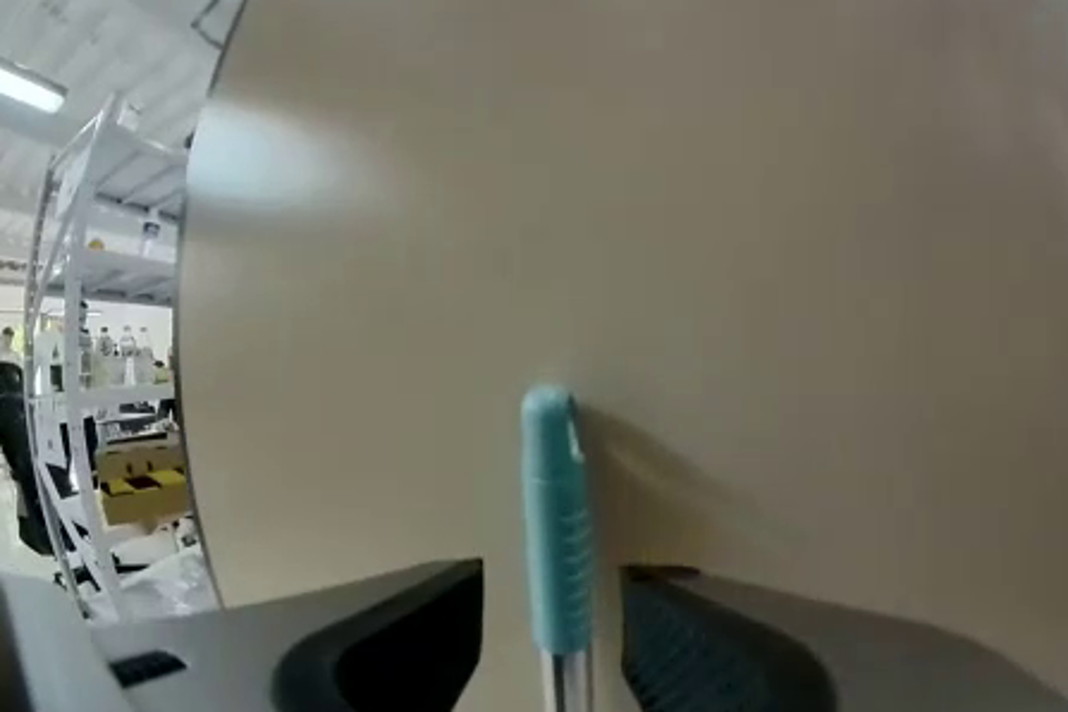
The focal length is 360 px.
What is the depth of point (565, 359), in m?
0.137
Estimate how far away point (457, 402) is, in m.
0.146
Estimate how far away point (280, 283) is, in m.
0.164
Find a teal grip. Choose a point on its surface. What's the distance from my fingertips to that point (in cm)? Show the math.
Where the fingertips would meet: at (531, 561), depth: about 10.7 cm
Teal grip: at (557, 519), depth: about 12.7 cm
Ahead = object depth - fingertip depth = 12.7 - 10.7 = 2.0 cm
Right of the fingertips: about 0.9 cm
Down from the fingertips: about -0.6 cm
Total distance = sqrt(ahead^2 + right^2 + down^2) = sqrt(2.0^2 + 0.9^2 + (-0.6)^2) = 2.3 cm
